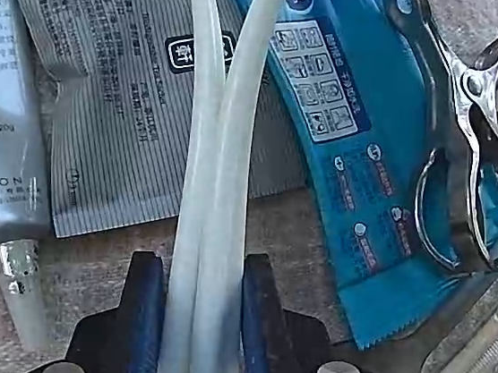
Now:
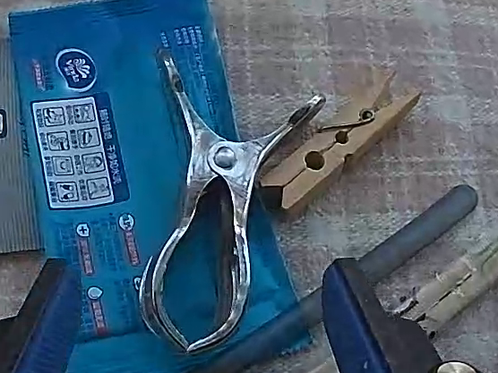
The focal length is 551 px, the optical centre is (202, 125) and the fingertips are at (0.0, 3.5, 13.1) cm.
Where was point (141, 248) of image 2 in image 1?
[395, 178]
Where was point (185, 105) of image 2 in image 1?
[431, 32]
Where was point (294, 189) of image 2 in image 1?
out of view
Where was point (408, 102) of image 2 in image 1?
out of view
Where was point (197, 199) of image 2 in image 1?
[467, 126]
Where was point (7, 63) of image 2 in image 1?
out of view
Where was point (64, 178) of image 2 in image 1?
[311, 108]
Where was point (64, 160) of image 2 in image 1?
[307, 88]
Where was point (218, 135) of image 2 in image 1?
[460, 63]
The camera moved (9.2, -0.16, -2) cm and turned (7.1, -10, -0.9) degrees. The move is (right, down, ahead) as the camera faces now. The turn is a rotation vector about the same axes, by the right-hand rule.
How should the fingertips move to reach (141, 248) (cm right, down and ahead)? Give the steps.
Same point in image 1: (395, 178)
Lens distortion: small
Corrected for the turn = (395, 178) rotated by (-7.1, 10, 0.9) degrees = (515, 260)
Disparity in x = 515 − 141 = 374 px
Pixels from centre = 515 − 202 = 313 px
Depth = (focal length × move right − pixels from centre × move ahead) ÷ disparity = (551 × 9.2 − 313 × (-2)) ÷ 374 = (5069.2 − (-626)) ÷ 374 = 5695.2 ÷ 374 = 15.2 cm
Right of the camera = (x − centre x) × depth ÷ focal length = (141 − 202) × 15.2 ÷ 551 = -1.7 cm
Down from the camera = (y − centre y) × depth ÷ focal length = (248 − 125) × 15.2 ÷ 551 = 3.4 cm
Offset = (right, down, depth) − fingertips = (-1.7, 3.4, 15.2) − (0.0, 3.5, 13.1) = (-1.7, -0.1, 2.1) cm
If I closed now, would that point be between the fingertips? no
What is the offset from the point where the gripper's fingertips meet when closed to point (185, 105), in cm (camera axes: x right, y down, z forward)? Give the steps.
Same point in image 1: (431, 32)
Lens distortion: large, but it has little effect on this depth
Corrected for the turn = (431, 32) rotated by (-7.1, 10, 0.9) degrees = (551, 101)
Disparity in x = 551 − 185 = 366 px
Pixels from centre = 551 − 202 = 349 px
Depth = (focal length × move right − pixels from centre × move ahead) ÷ disparity = (551 × 9.2 − 349 × (-2)) ÷ 366 = (5069.2 − (-698)) ÷ 366 = 5767.2 ÷ 366 = 15.8 cm
Right of the camera = (x − centre x) × depth ÷ focal length = (185 − 202) × 15.8 ÷ 551 = -0.5 cm
Down from the camera = (y − centre y) × depth ÷ focal length = (105 − 125) × 15.8 ÷ 551 = -0.6 cm
Offset = (right, down, depth) − fingertips = (-0.5, -0.6, 15.8) − (0.0, 3.5, 13.1) = (-0.5, -4.1, 2.7) cm
If I closed now, would that point be between the fingertips? no
